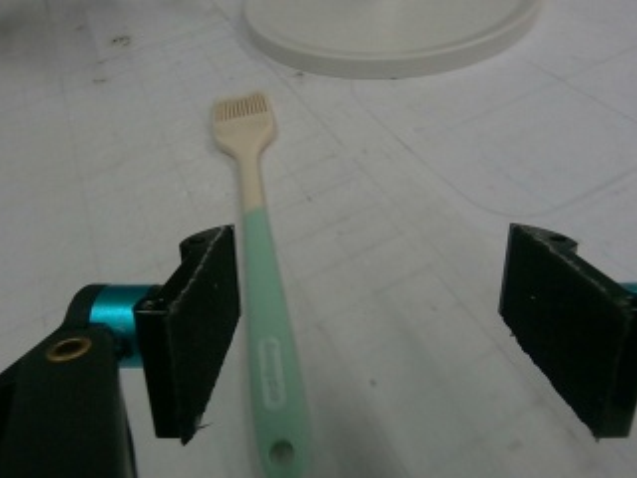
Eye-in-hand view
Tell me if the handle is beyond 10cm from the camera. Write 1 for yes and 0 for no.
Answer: 1
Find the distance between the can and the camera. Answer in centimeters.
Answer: The camera can't see the can from here.
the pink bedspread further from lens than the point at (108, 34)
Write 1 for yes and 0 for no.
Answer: I don't see a pink bedspread.
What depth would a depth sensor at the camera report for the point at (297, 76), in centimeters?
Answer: 26.4cm
